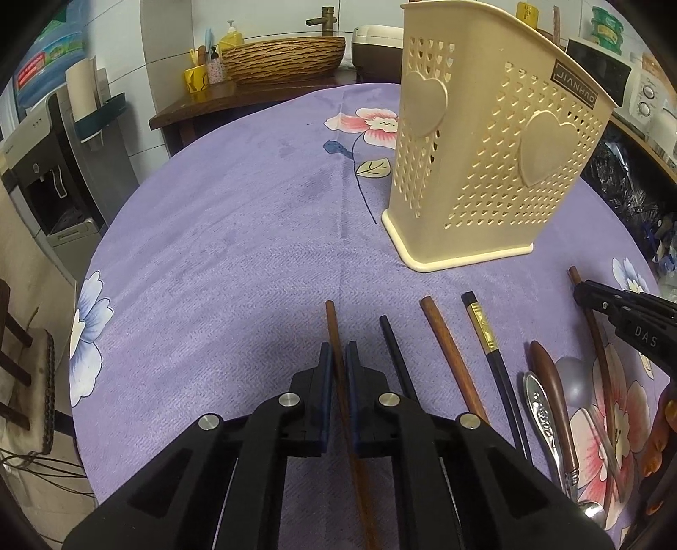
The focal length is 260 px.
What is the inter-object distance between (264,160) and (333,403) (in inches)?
9.22

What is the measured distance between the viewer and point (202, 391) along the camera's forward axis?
0.111 metres

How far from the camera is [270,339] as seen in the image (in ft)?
0.430

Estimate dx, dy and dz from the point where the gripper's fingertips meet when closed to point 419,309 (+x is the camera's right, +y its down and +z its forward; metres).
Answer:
(0.046, -0.020, 0.014)

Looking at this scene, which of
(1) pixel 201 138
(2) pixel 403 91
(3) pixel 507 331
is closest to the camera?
(2) pixel 403 91

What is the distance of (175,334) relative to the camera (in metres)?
0.128

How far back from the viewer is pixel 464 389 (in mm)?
116

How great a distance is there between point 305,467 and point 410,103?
0.186 m

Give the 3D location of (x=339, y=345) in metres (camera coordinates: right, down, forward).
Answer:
(0.000, 0.031, 0.130)

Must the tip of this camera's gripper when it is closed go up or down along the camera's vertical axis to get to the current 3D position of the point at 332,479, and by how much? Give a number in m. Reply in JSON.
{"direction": "down", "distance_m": 0.053}

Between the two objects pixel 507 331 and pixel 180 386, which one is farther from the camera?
pixel 507 331

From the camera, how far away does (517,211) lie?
0.440ft

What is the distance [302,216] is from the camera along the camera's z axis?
18.6 centimetres

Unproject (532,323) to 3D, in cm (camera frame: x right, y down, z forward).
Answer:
(13.2, 2.7, 14.1)

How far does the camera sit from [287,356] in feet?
0.414

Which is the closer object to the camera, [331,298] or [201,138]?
[331,298]

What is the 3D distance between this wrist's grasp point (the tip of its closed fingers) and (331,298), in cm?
3.1

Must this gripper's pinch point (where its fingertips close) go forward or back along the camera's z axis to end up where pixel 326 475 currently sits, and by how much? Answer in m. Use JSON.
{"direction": "back", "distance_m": 0.037}

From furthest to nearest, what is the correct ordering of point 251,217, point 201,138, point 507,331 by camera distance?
1. point 201,138
2. point 251,217
3. point 507,331

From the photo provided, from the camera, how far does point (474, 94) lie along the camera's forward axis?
7.0 cm

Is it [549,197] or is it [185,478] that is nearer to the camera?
[185,478]

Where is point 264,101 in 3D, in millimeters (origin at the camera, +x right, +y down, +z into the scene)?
(-194, -470, 528)

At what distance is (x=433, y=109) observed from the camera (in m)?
0.093

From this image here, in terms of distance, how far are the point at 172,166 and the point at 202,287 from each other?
210 mm

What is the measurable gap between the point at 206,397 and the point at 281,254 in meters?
0.098

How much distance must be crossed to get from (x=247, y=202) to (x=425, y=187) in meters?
0.141

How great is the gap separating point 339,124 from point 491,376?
12.94 inches
